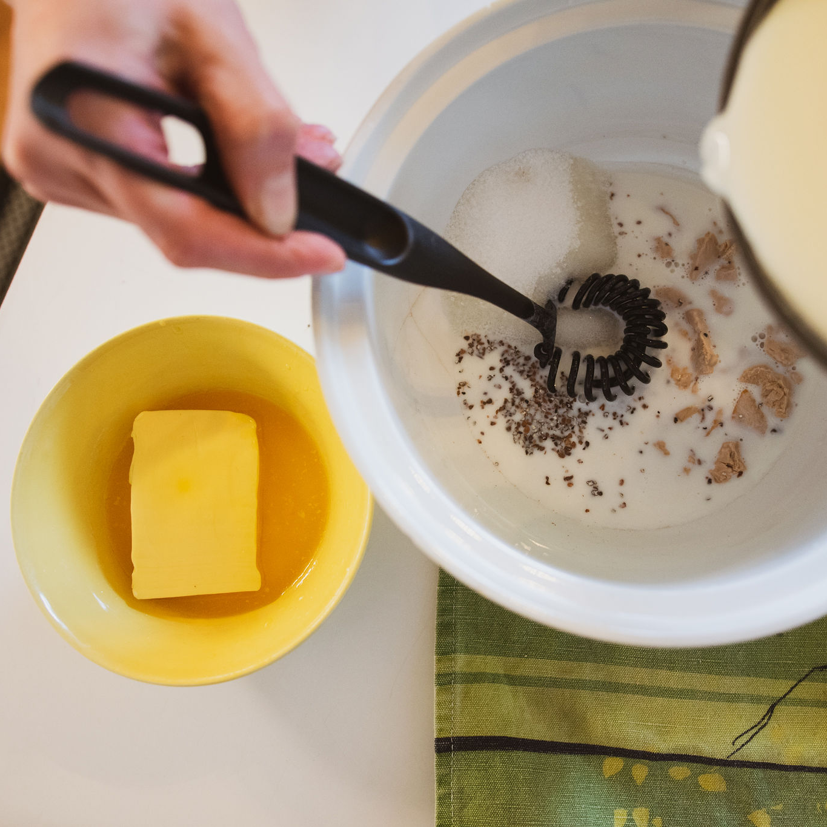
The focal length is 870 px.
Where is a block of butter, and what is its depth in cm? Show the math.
Pixel: (194, 502)
Edges: (191, 594), (194, 411)
Span in the image = √((194 - 191)² + (594 - 411)²) = 183 px
Physical span ≈ 7.5 cm
Distance = focal length · physical span / span in the image = 870 · 7.5 / 183 = 35.7 cm
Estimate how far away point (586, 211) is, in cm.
39.4
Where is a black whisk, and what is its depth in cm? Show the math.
Pixel: (372, 231)
Edges: (35, 87), (660, 365)
Span in the image = √((660 - 35)² + (365 - 87)²) = 684 px
Physical span ≈ 22.3 cm
Distance = focal length · physical span / span in the image = 870 · 22.3 / 684 = 28.4 cm
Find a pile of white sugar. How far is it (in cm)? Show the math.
Pixel: (530, 233)
Edges: (463, 330), (582, 159)
Span in the image = √((582 - 463)² + (330 - 159)²) = 208 px
Physical span ≈ 9.3 cm
Distance = focal length · physical span / span in the image = 870 · 9.3 / 208 = 38.9 cm
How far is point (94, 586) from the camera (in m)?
0.352
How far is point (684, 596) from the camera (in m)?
0.296
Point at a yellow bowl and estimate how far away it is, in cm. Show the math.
Pixel: (83, 520)
Edges: (160, 681), (180, 318)
Span in the image = √((180 - 160)² + (681 - 318)²) = 364 px
Physical span ≈ 14.7 cm
Distance = focal length · physical span / span in the image = 870 · 14.7 / 364 = 35.1 cm
